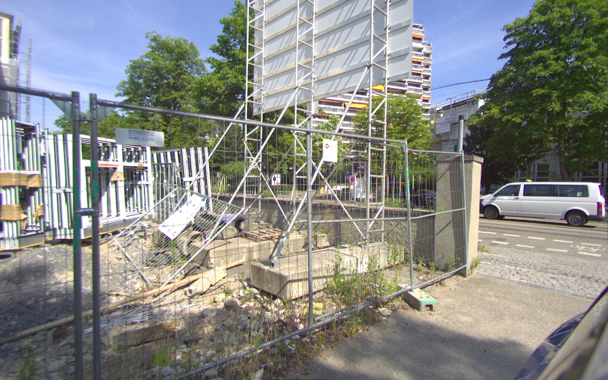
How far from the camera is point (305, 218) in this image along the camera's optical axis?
811cm

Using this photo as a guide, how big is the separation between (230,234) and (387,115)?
12.5 ft

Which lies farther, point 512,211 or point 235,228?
point 512,211

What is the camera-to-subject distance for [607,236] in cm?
1077

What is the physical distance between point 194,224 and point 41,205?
302cm

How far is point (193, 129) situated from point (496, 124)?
22.9m

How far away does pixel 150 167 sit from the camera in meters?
9.65

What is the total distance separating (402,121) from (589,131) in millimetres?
12830

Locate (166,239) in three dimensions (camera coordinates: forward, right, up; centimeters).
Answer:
(606, -258, -98)

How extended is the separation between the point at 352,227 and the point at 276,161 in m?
33.8

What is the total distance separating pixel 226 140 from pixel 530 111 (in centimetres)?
5326

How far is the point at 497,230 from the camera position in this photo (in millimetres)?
12004

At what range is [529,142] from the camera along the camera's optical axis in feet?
77.7

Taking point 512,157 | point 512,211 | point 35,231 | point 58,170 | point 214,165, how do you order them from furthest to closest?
point 214,165
point 512,157
point 512,211
point 58,170
point 35,231

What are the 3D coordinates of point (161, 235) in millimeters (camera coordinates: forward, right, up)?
(6880, -3027, -1026)

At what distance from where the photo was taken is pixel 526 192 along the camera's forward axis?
1548 cm

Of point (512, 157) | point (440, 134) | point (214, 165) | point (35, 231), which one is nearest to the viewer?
point (35, 231)

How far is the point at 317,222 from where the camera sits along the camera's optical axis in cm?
782

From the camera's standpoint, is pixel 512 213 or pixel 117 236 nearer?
pixel 117 236

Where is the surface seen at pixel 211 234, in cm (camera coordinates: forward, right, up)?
(565, -160, -83)

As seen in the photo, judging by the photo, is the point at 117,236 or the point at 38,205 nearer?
the point at 38,205

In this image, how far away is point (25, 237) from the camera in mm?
5877

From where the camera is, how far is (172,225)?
6.48 metres
